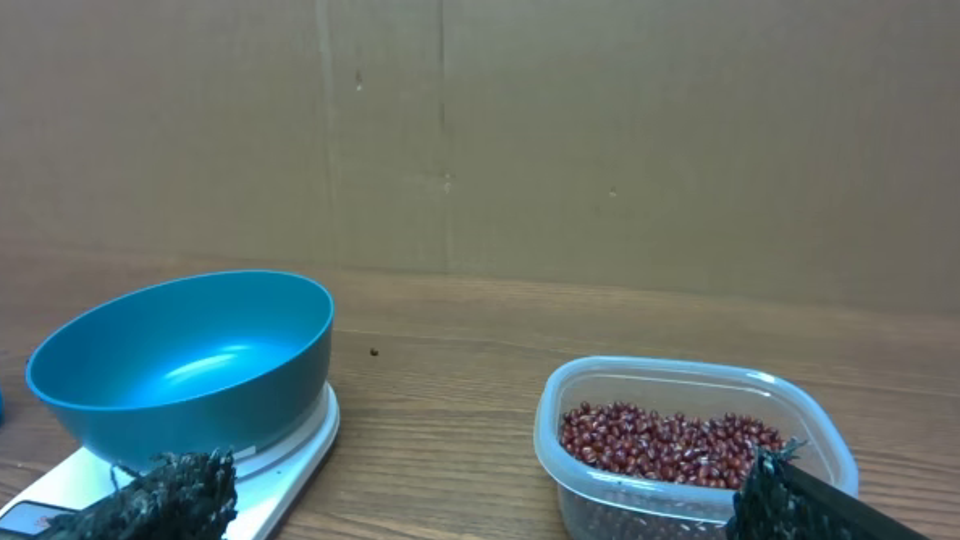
**To centre the bright blue bowl at (186, 359) in the frame, would a left or right pan of the camera help?**
left

**If I add a logo on one half, which half makes it overlap the part of the white scale at (273, 497), right or left?**
left

